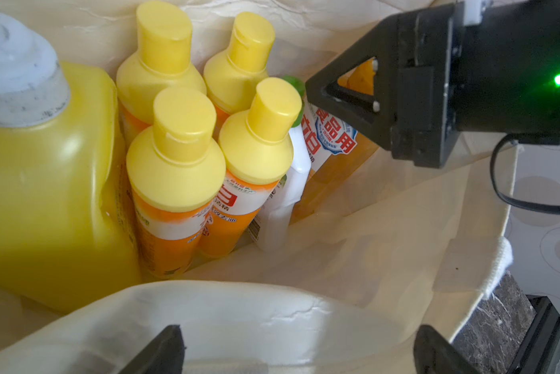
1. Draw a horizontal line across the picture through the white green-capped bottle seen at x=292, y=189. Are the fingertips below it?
yes
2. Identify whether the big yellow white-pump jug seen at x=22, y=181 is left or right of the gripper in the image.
left
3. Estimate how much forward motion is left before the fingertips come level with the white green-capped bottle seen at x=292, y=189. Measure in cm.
17.3 centimeters
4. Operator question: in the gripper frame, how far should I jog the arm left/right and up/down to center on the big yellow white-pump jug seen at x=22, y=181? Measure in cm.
left by 11.4 centimeters; up by 4.0 centimeters
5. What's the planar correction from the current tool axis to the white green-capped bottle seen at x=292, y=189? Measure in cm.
left by 0.6 centimeters; down by 3.2 centimeters
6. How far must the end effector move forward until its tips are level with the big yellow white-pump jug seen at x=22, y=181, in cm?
3.8 centimeters
